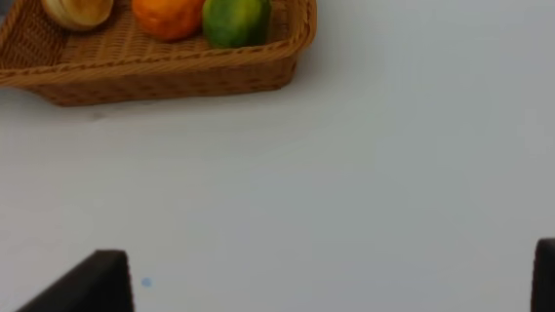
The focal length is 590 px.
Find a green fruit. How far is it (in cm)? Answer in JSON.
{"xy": [237, 6], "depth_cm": 53.9}
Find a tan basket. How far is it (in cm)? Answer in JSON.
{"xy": [113, 62], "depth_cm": 50.3}
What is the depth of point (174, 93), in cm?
55.1
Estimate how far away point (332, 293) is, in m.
0.409
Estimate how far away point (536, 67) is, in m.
0.551
